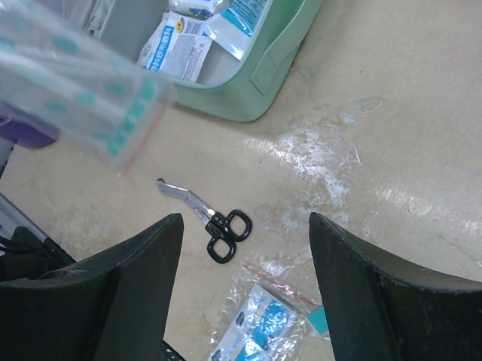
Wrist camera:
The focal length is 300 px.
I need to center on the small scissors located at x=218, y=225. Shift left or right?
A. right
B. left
B
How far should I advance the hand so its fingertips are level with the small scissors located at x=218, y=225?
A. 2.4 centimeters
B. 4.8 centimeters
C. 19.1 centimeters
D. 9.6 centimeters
D
